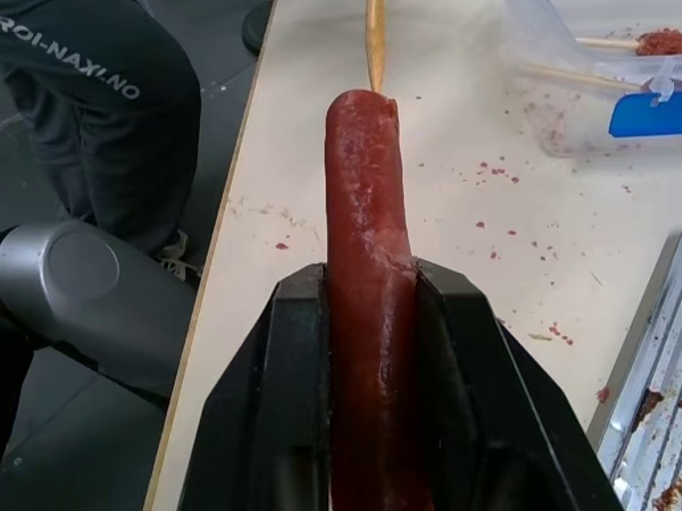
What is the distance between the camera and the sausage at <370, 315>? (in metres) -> Roughly 0.08 m
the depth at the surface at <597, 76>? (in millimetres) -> Roughly 237 mm
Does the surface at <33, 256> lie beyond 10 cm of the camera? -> Yep
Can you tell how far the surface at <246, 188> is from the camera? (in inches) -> Roughly 11 in
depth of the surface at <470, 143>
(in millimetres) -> Roughly 289 mm
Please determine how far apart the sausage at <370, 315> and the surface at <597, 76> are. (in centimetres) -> Roughly 21 cm
